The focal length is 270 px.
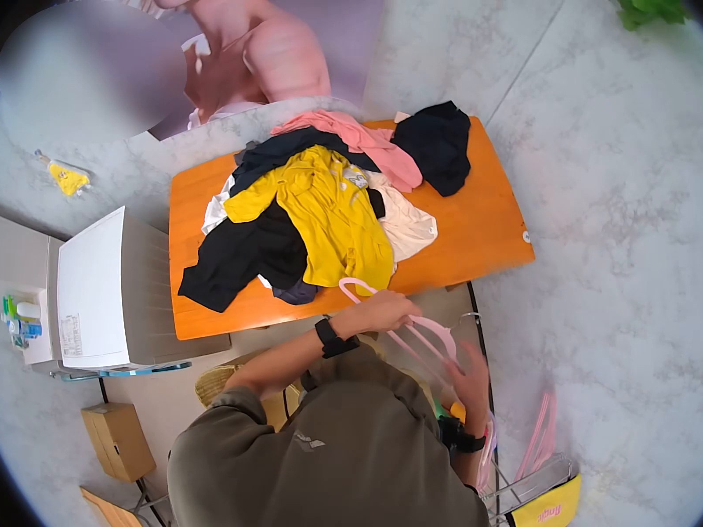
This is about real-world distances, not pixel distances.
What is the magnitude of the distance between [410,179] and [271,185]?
0.39 m

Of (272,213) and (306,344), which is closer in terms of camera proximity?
(306,344)

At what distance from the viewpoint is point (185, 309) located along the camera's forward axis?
2.280 ft

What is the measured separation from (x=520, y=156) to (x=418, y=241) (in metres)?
0.52

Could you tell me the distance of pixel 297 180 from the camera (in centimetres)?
65.1

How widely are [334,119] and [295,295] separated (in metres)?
0.50

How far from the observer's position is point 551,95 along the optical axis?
51.3cm

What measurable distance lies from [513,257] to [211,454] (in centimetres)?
90.5

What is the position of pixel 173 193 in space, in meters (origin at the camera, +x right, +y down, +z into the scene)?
(-0.622, -0.245, 0.770)

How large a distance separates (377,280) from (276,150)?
450 mm

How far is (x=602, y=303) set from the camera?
51.6 centimetres

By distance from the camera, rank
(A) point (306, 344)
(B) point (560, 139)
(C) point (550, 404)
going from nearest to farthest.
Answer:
(A) point (306, 344) < (B) point (560, 139) < (C) point (550, 404)

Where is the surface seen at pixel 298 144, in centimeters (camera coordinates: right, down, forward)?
(-15.5, -34.0, 70.7)

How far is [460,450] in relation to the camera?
1.239 ft

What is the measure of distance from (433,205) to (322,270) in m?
0.39

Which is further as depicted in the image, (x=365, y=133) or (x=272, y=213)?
(x=365, y=133)

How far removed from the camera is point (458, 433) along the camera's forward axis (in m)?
0.40

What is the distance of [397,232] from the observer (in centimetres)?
75.0

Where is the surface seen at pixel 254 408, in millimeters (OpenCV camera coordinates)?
(-120, 172, 277)

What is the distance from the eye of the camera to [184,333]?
693 millimetres

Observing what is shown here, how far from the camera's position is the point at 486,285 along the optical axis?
1.27 metres

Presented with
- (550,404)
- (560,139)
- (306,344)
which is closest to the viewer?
(306,344)
